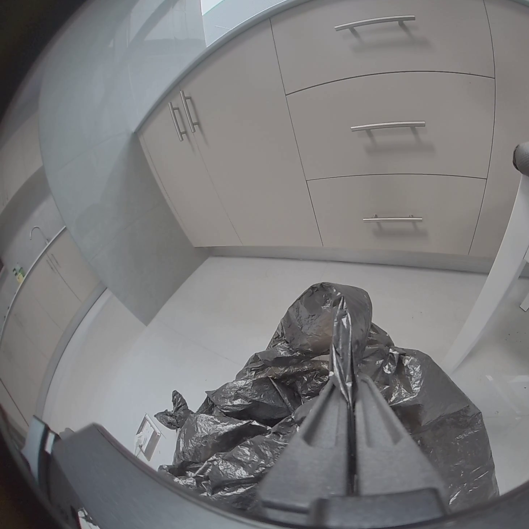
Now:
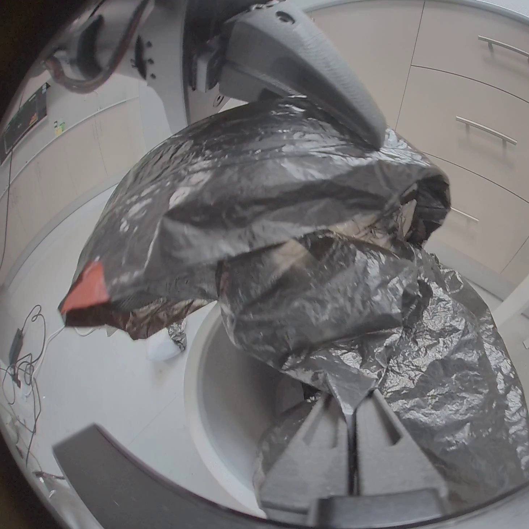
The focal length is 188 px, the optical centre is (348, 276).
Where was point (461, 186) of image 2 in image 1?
[388, 193]
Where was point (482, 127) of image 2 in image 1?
[381, 125]
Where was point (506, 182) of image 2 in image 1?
[432, 168]
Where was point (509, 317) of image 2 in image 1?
[479, 334]
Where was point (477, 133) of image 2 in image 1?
[380, 133]
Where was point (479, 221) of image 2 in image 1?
[424, 216]
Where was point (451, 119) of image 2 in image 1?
[348, 131]
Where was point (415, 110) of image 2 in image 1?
[311, 139]
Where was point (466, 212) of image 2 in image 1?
[406, 216]
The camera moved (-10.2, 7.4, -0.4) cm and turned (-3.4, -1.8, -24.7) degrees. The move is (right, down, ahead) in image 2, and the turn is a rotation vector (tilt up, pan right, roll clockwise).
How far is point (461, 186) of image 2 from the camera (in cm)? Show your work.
Match in image 1: (388, 193)
Lens distortion: too large to triangulate
Depth by eye ≈ 42.5 cm
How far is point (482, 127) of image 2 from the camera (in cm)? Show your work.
Match in image 1: (381, 125)
Lens distortion: too large to triangulate
Depth by eye ≈ 29.4 cm
